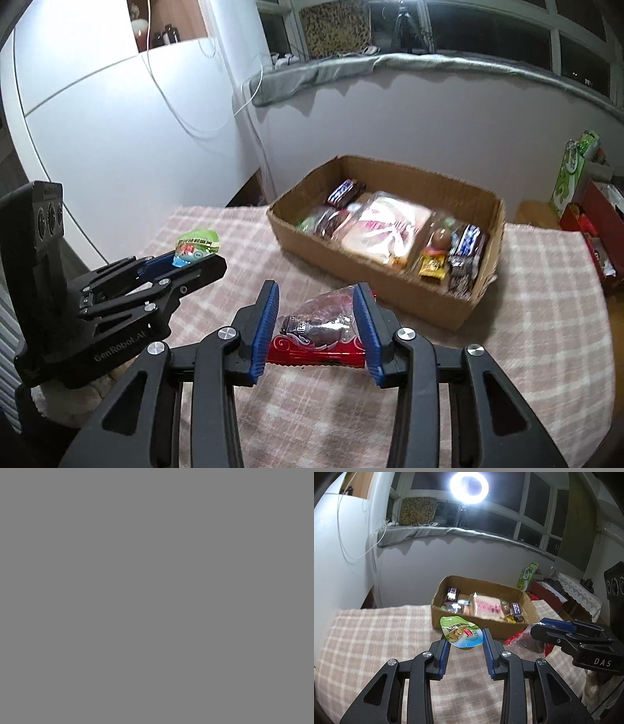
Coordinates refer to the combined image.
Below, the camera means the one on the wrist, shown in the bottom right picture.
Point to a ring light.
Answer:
(469,486)

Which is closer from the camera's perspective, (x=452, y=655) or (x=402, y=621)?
(x=452, y=655)

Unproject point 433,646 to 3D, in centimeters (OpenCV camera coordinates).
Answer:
(-2.8, 3.8, 9.1)

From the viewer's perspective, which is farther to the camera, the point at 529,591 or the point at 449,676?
the point at 529,591

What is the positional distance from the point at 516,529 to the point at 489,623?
5.807 feet

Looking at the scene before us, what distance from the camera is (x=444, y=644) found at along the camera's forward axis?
3.68 inches

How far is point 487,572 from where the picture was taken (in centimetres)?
81.3

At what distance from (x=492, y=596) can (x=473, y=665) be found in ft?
0.787

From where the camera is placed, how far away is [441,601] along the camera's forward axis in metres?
0.313

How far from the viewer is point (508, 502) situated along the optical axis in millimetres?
1156

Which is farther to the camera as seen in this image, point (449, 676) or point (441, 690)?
point (449, 676)

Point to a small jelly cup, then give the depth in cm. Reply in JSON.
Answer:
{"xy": [457, 627], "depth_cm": 10.9}

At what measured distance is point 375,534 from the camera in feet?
1.381

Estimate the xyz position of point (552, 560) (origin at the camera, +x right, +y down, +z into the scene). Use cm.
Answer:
(89.4, -42.3, 95.9)

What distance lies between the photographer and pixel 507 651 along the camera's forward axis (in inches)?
3.20

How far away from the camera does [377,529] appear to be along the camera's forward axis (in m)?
0.442

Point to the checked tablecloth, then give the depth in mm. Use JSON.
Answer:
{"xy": [371, 637], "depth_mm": 199}

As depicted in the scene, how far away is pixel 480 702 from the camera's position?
0.145 meters

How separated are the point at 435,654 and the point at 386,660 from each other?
0.175 meters

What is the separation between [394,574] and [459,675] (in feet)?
2.165
